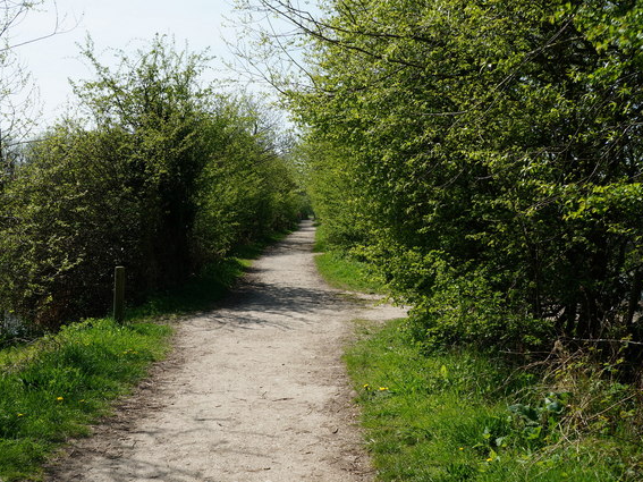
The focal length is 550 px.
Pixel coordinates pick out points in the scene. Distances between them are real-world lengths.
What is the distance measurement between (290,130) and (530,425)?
9185 millimetres

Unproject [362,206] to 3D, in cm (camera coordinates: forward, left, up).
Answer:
(1041, -77, 65)

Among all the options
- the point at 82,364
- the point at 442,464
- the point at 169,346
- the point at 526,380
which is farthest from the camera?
the point at 169,346

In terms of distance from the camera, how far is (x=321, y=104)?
9.56 m

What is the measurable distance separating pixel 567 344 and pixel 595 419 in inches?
63.2

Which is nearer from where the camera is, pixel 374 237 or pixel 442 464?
pixel 442 464

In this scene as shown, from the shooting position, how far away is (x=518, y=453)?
451cm

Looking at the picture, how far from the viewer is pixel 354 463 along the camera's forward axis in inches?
202

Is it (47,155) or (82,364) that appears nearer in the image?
(82,364)

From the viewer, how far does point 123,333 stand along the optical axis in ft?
32.0

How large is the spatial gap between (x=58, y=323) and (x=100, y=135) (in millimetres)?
4902

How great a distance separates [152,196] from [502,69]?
10.6 metres

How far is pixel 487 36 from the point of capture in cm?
644

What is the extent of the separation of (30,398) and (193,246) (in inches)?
422

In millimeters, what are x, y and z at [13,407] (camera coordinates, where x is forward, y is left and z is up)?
(5668, 3228, -1744)

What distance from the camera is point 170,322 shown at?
1192 cm

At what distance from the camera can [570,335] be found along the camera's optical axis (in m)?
7.57

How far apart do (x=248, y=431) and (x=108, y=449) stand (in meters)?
1.42

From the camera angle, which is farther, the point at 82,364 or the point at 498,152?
the point at 82,364

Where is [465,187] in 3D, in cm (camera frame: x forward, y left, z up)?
(803, -210, 78)

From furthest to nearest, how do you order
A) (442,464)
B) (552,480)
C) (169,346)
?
1. (169,346)
2. (442,464)
3. (552,480)

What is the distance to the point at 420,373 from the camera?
285 inches

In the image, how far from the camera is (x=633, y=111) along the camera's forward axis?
567 centimetres
